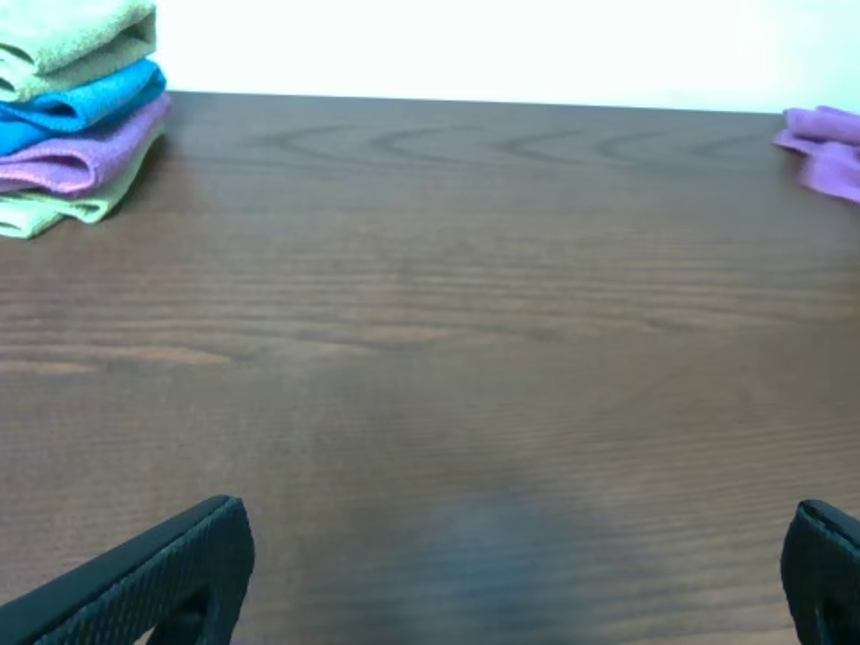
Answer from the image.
tool tip to the cloth at (20,47), distance please
Tell me briefly.
Roughly 36.8 centimeters.
